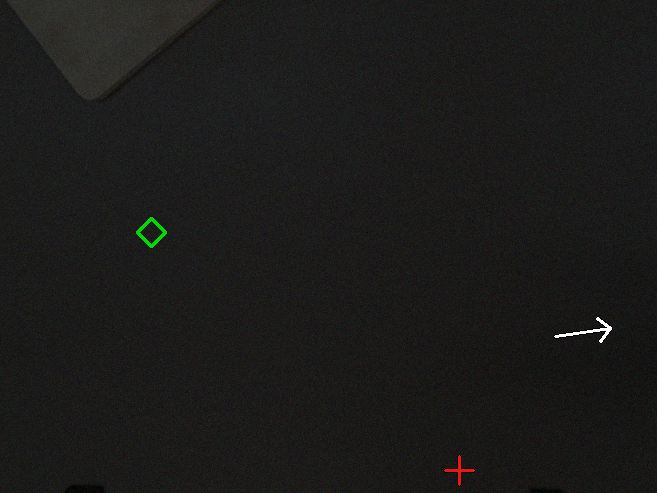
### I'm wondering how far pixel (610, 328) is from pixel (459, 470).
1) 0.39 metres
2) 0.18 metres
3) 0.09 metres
2)

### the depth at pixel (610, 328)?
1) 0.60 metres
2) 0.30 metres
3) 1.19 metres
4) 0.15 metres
1)

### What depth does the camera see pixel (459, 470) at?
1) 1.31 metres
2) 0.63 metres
2)

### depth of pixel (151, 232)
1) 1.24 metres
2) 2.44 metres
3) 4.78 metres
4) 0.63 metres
4)

